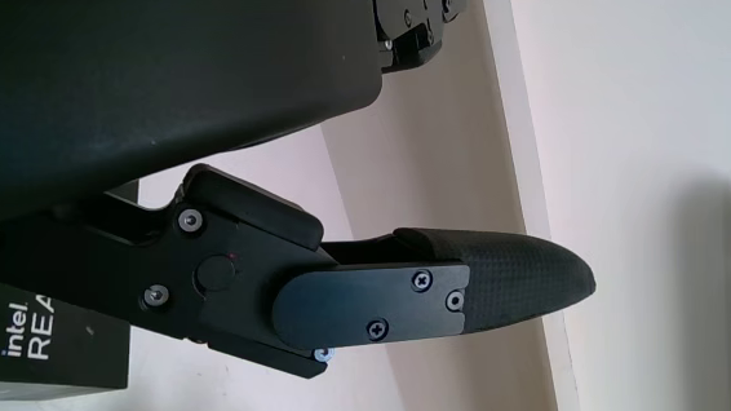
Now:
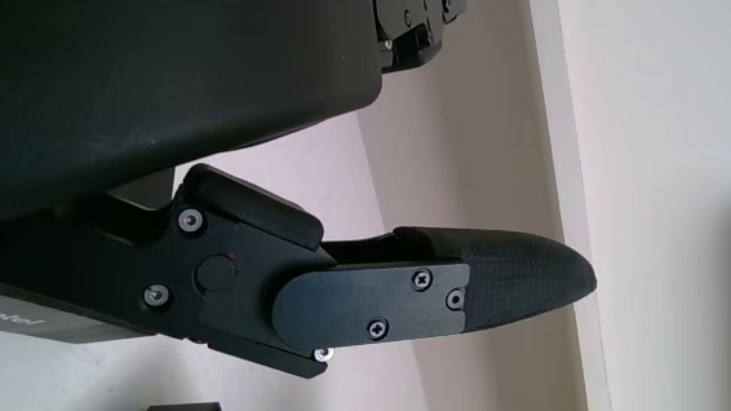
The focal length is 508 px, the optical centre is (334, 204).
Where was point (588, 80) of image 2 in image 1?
[544, 79]
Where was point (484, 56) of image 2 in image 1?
[443, 58]
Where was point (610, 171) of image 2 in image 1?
[568, 166]
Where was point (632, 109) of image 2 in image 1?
[587, 105]
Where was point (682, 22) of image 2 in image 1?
[630, 20]
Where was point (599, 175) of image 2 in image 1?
[559, 170]
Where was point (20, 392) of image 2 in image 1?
out of view
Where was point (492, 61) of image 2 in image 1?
[451, 63]
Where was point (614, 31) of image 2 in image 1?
[566, 31]
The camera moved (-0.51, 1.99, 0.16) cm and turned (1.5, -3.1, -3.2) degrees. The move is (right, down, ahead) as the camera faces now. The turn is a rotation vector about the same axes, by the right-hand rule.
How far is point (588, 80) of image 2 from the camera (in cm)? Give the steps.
In image 1: (544, 79)
Lens distortion: small
Corrected for the turn = (544, 79) rotated by (-1.5, 3.1, 3.2) degrees = (582, 103)
Disparity in y = 103 - 80 = 23 px
Pixels from centre = 103 - 204 = -101 px
Depth = (focal length * move down - pixels from centre * move ahead) / disparity = (508 * 1.99 - (-101) * 0.16) / 23 = (1010.92 - (-16.16)) / 23 = 1027.08 / 23 = 44.7 cm
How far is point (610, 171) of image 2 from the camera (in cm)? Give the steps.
In image 1: (568, 166)
Lens distortion: small
Corrected for the turn = (568, 166) rotated by (-1.5, 3.1, 3.2) degrees = (603, 193)
Disparity in y = 193 - 171 = 22 px
Pixels from centre = 193 - 204 = -11 px
Depth = (focal length * move down - pixels from centre * move ahead) / disparity = (508 * 1.99 - (-11) * 0.16) / 22 = (1010.92 - (-1.76)) / 22 = 1012.68 / 22 = 46.0 cm
